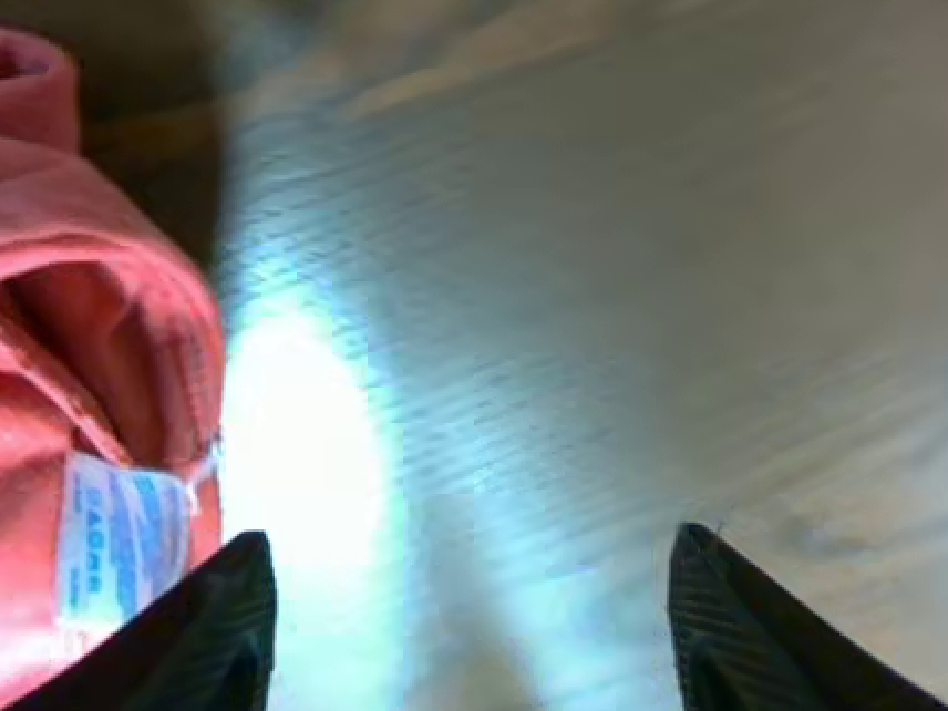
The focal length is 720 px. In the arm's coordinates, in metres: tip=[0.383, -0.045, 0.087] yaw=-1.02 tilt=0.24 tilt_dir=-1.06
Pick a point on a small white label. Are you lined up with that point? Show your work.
Small white label: pixel (102, 528)
Going straight down, the gripper lands at: (377, 299)
Gap right in the picture: about -0.061 m
Gap up in the picture: about -0.027 m
Picture right, in the arm's axes = (cos(yaw), sin(yaw)) = (cos(-1.02), sin(-1.02)) = (0.523, -0.852)
Picture up, in the arm's axes = (-sin(yaw), cos(yaw)) = (0.852, 0.523)
Move = gap right * picture right + gap up * picture up = -0.061 * (0.523, -0.852) + (-0.027) * (0.852, 0.523) = (-0.055, 0.038) m
Target = tip + move = (0.383, -0.045) + (-0.055, 0.038) = (0.328, -0.007) m
Length of the move = sqrt((-0.055)^2 + 0.038^2) = 0.067 m
Lined up (within 0.02 m)? 0.067 >= 0.02, so no
